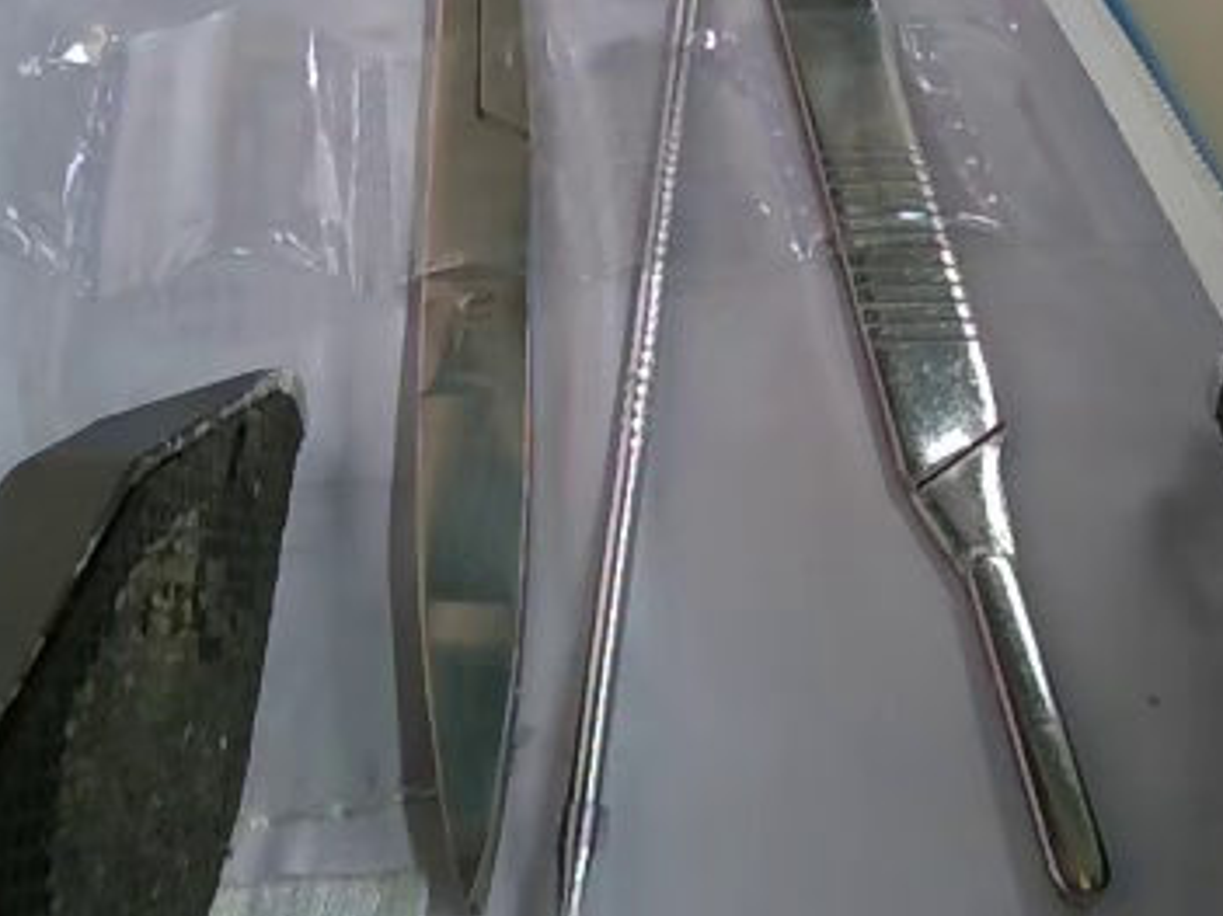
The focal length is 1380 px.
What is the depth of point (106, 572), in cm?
6.7
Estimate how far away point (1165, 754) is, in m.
0.087
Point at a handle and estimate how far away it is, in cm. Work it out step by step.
Pixel: (1067, 830)
Edges: (988, 557), (1087, 898)
Apparent span = sqrt((1087 - 988)^2 + (898 - 557)^2) = 355 px
Actual span ≈ 2.3 cm
Distance from the camera = focal length * actual span / apparent span = 1380 * 2.3 / 355 = 8.9 cm
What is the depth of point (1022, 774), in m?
0.086
